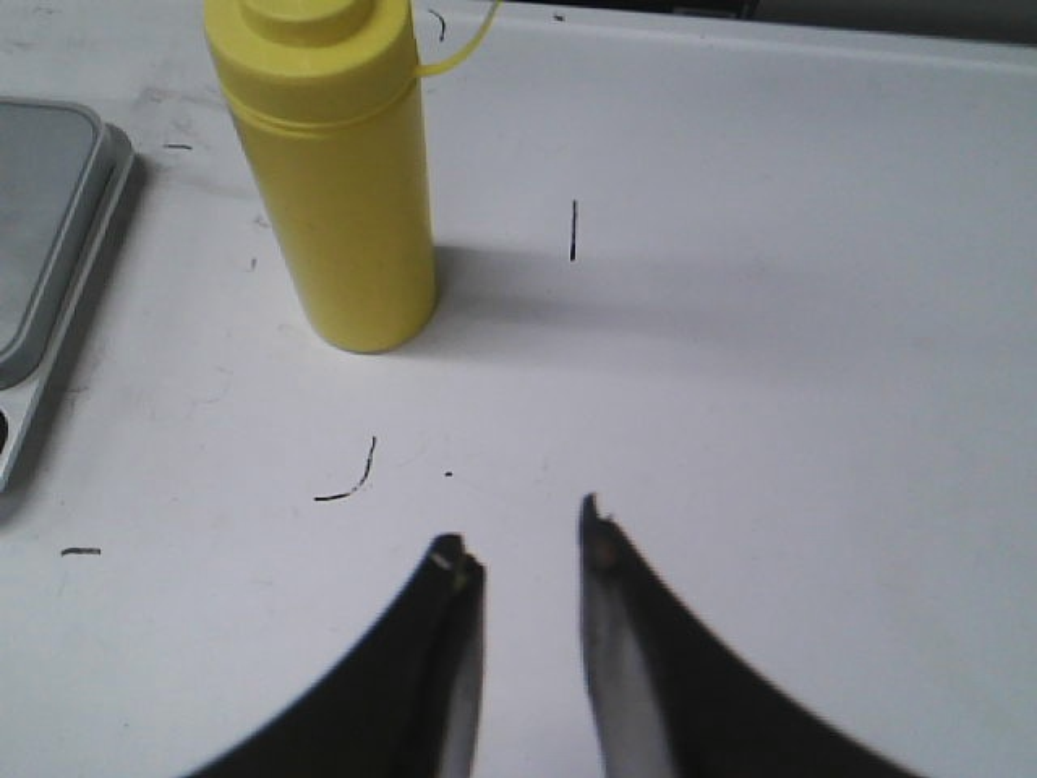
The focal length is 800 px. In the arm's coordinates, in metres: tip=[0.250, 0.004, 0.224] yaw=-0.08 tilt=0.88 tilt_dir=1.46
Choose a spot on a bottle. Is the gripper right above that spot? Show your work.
Bottle: at (318, 73)
Where the gripper would land: (517, 739)
Gap right in the image ≈ -0.055 m
Gap up in the image ≈ 0.154 m
Image right, in the arm's axes = (cos(yaw), sin(yaw)) = (cos(-0.08), sin(-0.08)) = (0.997, -0.080)
Image up, in the arm's axes = (-sin(yaw), cos(yaw)) = (0.080, 0.997)
Move = gap right × image right + gap up × image up = -0.055 × (0.997, -0.080) + 0.154 × (0.080, 0.997) = (-0.043, 0.158) m
Goal = tip + move = (0.250, 0.004) + (-0.043, 0.158) = (0.207, 0.162) m
Distance to move = √((-0.043)² + 0.158²) = 0.164 m
Lined up (within 0.02 m)? 0.164 ≥ 0.02, so no
